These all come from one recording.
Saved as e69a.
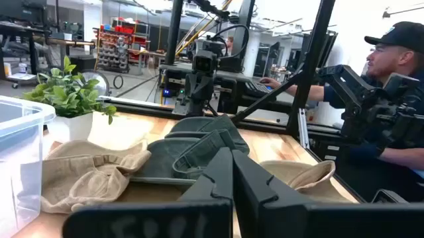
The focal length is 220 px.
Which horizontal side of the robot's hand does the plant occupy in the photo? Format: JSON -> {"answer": "left"}
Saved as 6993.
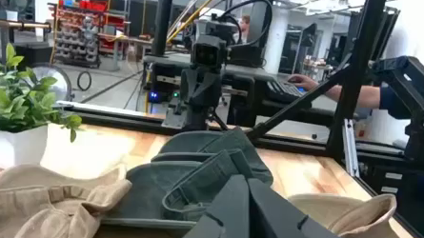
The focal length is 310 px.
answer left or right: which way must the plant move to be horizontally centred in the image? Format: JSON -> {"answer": "right"}
